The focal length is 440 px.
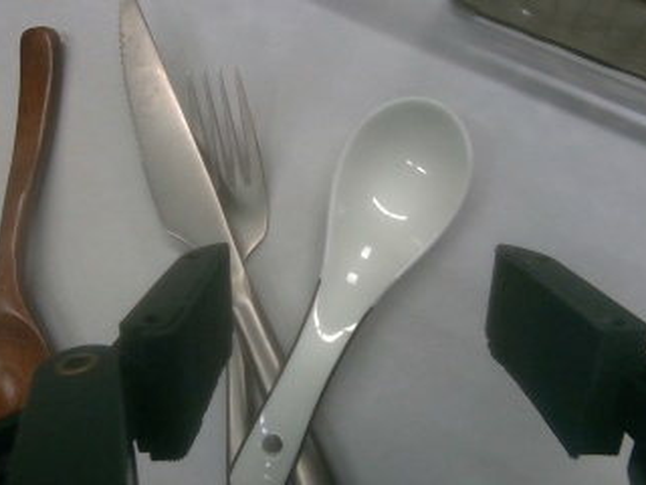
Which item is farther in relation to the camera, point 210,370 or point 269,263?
point 269,263

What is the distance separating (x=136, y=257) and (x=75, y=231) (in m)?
0.027

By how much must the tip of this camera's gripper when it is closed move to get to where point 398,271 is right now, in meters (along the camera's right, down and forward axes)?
(0.016, 0.003, 0.026)

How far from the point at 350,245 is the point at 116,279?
0.283 feet

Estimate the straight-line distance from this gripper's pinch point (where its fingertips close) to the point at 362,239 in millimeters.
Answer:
30

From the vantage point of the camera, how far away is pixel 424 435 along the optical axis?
13.7 cm

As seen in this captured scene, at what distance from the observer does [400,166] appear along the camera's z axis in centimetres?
14.5

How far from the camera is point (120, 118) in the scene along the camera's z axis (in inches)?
6.84

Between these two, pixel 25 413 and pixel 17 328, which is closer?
pixel 25 413

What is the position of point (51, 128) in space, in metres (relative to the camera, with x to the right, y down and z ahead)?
(-0.107, -0.045, 0.172)

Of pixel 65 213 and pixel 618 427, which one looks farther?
pixel 65 213

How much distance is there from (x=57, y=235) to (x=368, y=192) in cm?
11.7

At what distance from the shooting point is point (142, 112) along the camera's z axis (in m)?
0.153

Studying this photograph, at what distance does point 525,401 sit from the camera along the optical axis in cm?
13.7

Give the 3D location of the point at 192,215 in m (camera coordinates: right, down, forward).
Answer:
(-0.044, -0.009, 0.147)

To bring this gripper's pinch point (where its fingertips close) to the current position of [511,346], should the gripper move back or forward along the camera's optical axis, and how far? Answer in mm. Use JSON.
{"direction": "back", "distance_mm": 21}

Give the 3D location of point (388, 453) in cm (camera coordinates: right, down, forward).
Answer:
(2.1, 6.6, 13.7)

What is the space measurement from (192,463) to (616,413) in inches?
4.83

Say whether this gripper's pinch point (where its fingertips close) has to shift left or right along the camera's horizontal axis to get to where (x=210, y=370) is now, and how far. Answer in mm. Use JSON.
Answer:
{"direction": "left", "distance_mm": 29}

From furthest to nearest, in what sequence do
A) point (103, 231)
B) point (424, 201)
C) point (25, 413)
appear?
point (103, 231)
point (424, 201)
point (25, 413)

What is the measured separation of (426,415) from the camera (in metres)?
0.139

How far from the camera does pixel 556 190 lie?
152 millimetres

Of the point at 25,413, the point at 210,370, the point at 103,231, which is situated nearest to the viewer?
the point at 25,413

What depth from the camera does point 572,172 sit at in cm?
15.3

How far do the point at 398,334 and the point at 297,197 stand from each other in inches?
2.35

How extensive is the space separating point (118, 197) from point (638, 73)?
0.193 metres

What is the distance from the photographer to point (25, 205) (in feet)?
0.519
